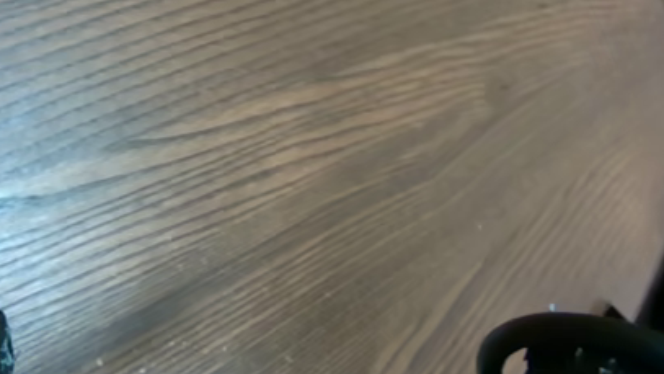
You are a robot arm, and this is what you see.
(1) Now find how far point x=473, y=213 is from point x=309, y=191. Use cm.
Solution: 15.6 centimeters
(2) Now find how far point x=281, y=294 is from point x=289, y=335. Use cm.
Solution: 2.1 centimeters
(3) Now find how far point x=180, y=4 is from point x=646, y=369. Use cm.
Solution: 26.1 centimeters
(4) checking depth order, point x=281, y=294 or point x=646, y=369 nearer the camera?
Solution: point x=646, y=369
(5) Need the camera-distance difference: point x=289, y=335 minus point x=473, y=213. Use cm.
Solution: -12.7 centimeters
